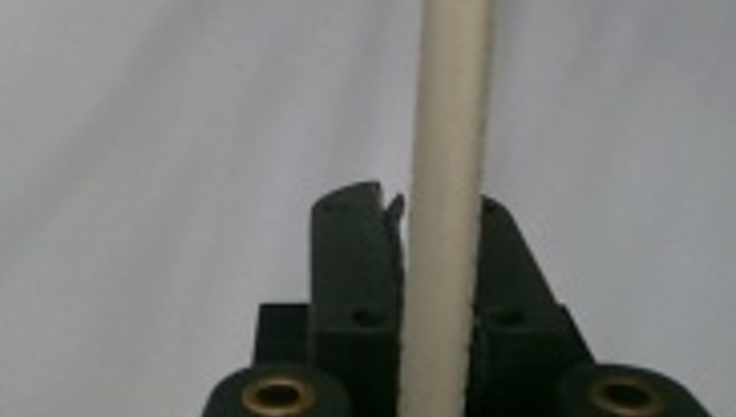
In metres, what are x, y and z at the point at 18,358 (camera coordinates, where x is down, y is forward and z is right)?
(0.037, 0.214, -0.088)

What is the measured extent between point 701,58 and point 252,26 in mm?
138

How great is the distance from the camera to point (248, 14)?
278mm

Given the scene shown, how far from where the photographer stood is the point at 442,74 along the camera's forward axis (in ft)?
0.214

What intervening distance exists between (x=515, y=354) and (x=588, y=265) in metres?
0.162

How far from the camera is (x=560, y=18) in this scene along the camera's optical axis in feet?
0.924

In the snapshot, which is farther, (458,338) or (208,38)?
(208,38)

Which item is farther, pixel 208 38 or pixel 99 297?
pixel 208 38

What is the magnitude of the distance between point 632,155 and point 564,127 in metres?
0.021

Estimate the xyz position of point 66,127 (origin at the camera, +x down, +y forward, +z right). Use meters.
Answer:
(-0.024, 0.251, -0.088)

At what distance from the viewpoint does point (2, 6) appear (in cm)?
27.6

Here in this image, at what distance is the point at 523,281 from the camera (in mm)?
90

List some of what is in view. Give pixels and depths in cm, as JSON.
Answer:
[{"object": "pale bar", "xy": [454, 224], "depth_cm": 6.7}]

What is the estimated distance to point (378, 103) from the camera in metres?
0.261

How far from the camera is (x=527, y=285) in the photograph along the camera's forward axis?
8.9 centimetres

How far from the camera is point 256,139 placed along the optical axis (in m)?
0.252

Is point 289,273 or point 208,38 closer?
point 289,273

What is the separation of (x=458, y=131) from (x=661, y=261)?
0.185m
